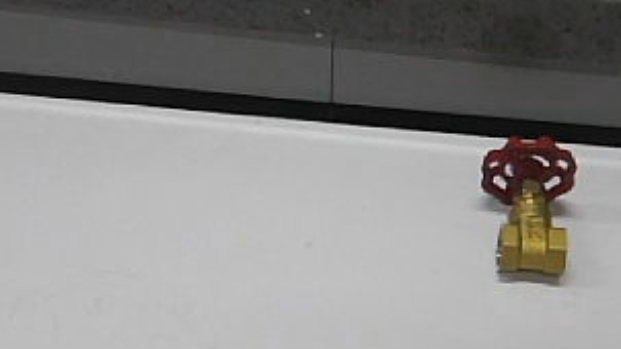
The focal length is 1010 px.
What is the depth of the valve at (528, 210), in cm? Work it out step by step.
Physical size: about 7.1 cm
Opposite edges: (528, 140), (528, 269)
Apparent size = 269 - 140 = 129 px
Distance = focal length * physical size / apparent size = 1010 * 7.1 / 129 = 55.6 cm
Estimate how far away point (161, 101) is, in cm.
60.8
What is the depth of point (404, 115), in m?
0.614
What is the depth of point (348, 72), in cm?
59.1
